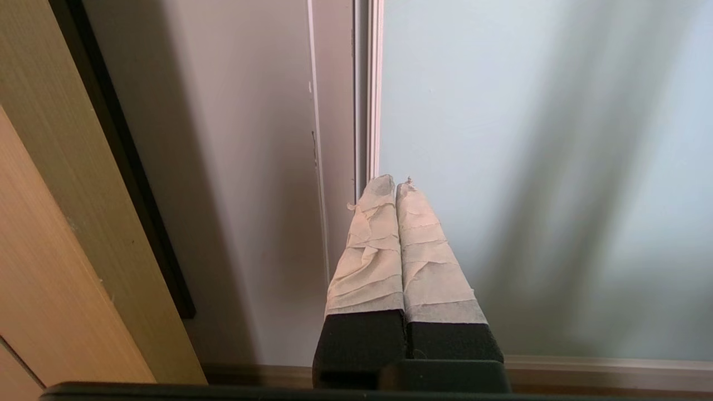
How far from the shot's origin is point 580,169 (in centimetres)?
41.4

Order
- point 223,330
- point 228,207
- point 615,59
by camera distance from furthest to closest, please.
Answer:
point 223,330, point 228,207, point 615,59

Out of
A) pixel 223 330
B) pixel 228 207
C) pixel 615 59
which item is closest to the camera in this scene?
pixel 615 59

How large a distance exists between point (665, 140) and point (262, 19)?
1.425ft

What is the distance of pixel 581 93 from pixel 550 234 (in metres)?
0.20

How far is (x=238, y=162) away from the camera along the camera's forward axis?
1.396 feet

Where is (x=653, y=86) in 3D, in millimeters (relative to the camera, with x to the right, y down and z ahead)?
(288, -116, 352)

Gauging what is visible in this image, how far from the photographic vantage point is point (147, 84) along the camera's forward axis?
373mm

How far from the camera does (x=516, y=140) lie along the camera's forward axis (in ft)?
1.30

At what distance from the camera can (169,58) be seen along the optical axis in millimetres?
355

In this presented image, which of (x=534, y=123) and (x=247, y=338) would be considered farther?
(x=247, y=338)

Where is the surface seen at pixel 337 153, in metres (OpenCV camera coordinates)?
(-0.025, -0.058, 0.413)

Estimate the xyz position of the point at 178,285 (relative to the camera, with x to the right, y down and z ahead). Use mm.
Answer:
(-280, 126, 556)

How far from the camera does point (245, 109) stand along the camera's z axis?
0.38 meters

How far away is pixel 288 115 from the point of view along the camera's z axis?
385 millimetres

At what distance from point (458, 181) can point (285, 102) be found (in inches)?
8.57

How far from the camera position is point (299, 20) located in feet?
1.08

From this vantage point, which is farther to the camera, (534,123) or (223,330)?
(223,330)

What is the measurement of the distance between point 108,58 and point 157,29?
6.7 cm

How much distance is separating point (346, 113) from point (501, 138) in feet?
0.56

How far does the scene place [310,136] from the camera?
0.40m

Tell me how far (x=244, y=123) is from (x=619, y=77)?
1.253 feet

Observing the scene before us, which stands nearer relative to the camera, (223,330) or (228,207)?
(228,207)
